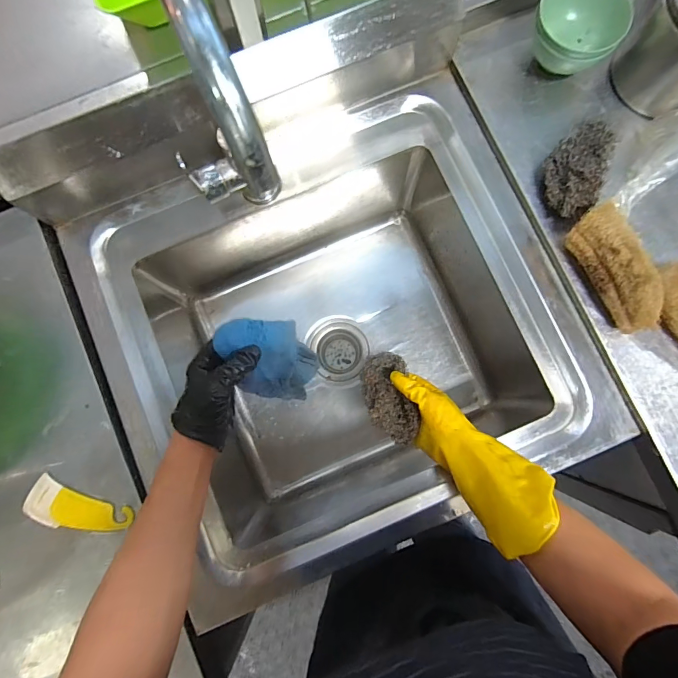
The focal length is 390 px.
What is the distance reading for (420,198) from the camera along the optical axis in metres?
0.765

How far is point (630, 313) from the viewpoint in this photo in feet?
1.530

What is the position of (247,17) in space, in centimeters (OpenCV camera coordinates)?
(-9.5, -33.6, 41.0)

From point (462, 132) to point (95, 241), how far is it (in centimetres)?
53.4

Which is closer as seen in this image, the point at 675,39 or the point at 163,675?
the point at 163,675

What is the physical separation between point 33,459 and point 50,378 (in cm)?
10.1

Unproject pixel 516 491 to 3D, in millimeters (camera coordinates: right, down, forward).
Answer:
(178, 153, 393)

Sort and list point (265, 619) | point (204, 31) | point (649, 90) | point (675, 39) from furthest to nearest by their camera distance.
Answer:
point (265, 619)
point (649, 90)
point (675, 39)
point (204, 31)

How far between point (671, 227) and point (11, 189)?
0.837m

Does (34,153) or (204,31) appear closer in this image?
(204,31)

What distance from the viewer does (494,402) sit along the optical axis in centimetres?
70.2

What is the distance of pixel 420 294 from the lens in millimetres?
751

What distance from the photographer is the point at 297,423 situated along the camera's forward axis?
0.734 m

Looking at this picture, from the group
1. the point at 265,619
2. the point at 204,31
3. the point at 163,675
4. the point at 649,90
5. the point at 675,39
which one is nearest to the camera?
the point at 204,31

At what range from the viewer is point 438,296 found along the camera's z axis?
2.455 ft

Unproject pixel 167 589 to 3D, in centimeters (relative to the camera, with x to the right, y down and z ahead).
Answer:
(-14.4, 20.9, 32.9)

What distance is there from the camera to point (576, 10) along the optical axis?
492mm

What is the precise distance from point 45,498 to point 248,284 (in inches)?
17.83

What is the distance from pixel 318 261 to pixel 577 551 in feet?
1.939

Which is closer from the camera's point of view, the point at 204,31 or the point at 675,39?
the point at 204,31

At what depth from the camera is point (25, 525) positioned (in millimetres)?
475

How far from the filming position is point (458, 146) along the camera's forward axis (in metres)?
0.552

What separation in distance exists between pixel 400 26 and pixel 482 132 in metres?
0.171
